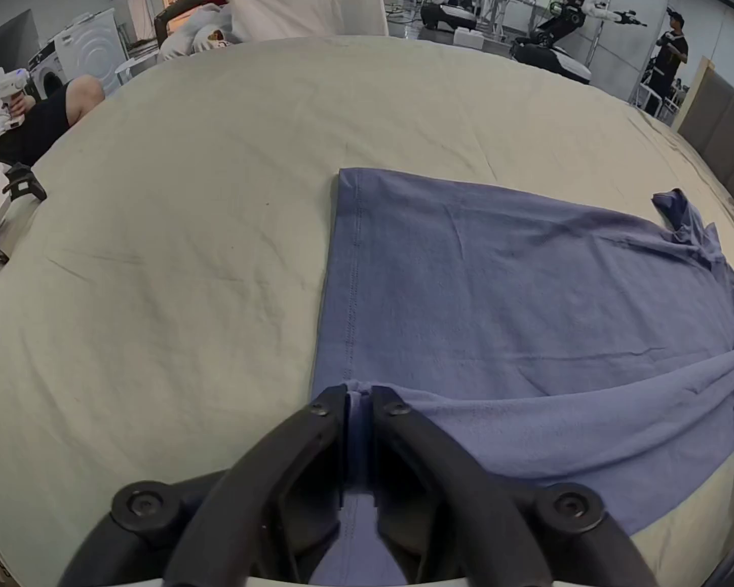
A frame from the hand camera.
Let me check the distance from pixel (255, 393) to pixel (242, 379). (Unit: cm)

1.2 cm

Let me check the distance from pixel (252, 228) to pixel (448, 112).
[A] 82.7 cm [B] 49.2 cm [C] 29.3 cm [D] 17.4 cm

C

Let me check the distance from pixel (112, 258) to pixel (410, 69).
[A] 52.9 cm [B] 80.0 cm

A

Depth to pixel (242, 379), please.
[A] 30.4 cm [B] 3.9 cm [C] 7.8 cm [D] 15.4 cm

D

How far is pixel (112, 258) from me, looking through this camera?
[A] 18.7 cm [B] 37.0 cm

A

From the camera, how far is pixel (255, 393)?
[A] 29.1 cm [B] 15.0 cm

B

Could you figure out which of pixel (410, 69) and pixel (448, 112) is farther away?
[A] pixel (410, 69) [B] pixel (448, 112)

A

